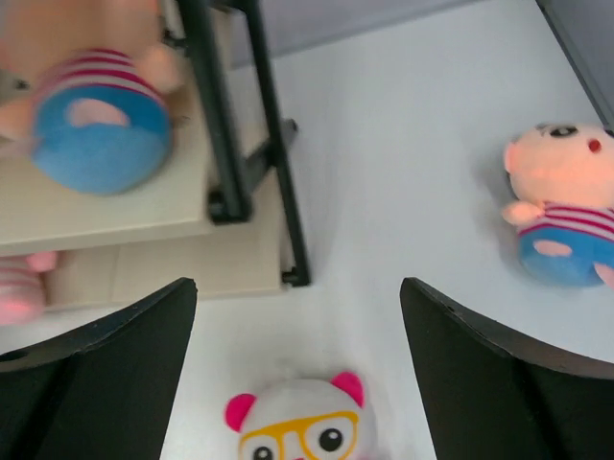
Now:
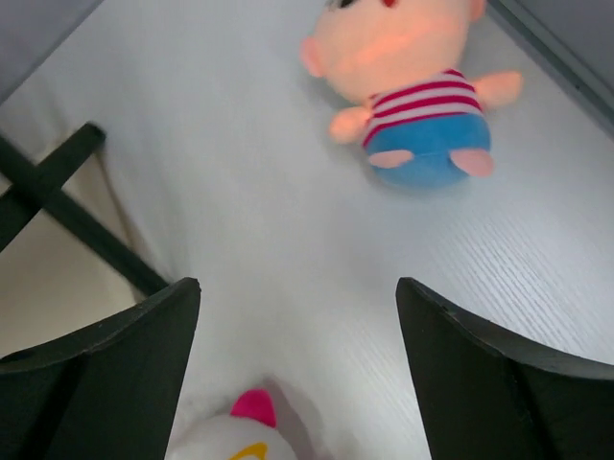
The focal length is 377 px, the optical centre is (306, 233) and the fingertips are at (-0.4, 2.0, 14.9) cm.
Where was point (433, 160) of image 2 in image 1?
[578, 263]
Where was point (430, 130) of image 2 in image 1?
[588, 242]
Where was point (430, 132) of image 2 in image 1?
[587, 244]
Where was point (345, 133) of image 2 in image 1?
[521, 217]
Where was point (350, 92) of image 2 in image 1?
[528, 192]
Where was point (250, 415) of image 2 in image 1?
[347, 389]
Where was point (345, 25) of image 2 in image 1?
[551, 148]
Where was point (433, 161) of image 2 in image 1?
[578, 264]
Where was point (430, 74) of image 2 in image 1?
[600, 206]
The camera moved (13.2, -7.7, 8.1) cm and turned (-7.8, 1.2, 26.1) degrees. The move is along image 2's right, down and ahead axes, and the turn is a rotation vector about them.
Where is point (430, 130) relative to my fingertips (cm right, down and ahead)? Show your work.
Same point in image 1: (588, 242)
Lens distortion: small
Without the rotation = (588, 242) rotated by (7.8, -1.2, -26.1) degrees = (547, 67)
Shift in x = 547 - 430 = 117 px
Pixels from centre = 547 - 306 = 241 px
Depth = (focal length × move right - pixels from centre × move ahead) / shift = (377 × 13.2 - 241 × 8.1) / 117 = (4976.4 - 1952.1) / 117 = 3024.3 / 117 = 25.8 cm
Right of the camera = (x - centre x) × depth / focal length = (430 - 306) × 25.8 / 377 = 8.5 cm
Down from the camera = (y - centre y) × depth / focal length = (130 - 233) × 25.8 / 377 = -7.0 cm
From the fingertips = (right, down, depth) - fingertips = (8.5, -7.0, 25.8) - (-0.4, 2.0, 14.9) = (8.9, -9.0, 10.9) cm
Would the fingertips close on that exact spot? no
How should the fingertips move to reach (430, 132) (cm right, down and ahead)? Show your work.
Same point in image 1: (587, 244)
Lens distortion: small
Without the rotation = (587, 244) rotated by (7.8, -1.2, -26.1) degrees = (547, 69)
Shift in x = 547 - 430 = 117 px
Pixels from centre = 547 - 306 = 241 px
Depth = (focal length × move right - pixels from centre × move ahead) / shift = (377 × 13.2 - 241 × 8.1) / 117 = (4976.4 - 1952.1) / 117 = 3024.3 / 117 = 25.8 cm
Right of the camera = (x - centre x) × depth / focal length = (430 - 306) × 25.8 / 377 = 8.5 cm
Down from the camera = (y - centre y) × depth / focal length = (132 - 233) × 25.8 / 377 = -6.9 cm
From the fingertips = (right, down, depth) - fingertips = (8.5, -6.9, 25.8) - (-0.4, 2.0, 14.9) = (8.9, -8.9, 10.9) cm
Would the fingertips close on that exact spot? no
